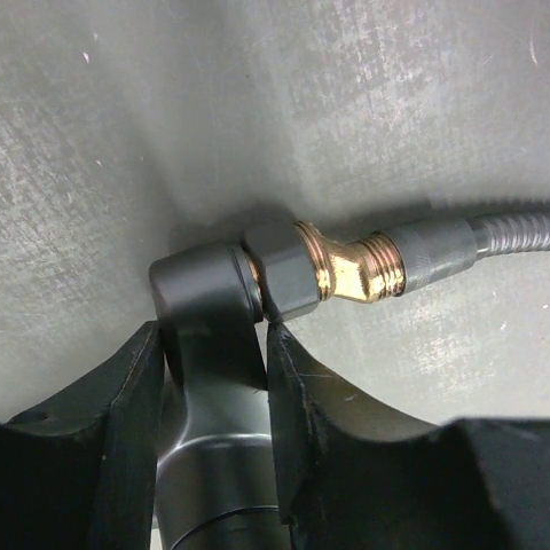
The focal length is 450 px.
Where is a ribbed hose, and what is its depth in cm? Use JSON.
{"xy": [534, 232], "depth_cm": 14.5}
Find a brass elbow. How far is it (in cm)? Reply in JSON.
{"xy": [361, 272], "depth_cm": 13.2}
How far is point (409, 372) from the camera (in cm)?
19.1
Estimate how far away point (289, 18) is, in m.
0.11
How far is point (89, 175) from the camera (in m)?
0.13
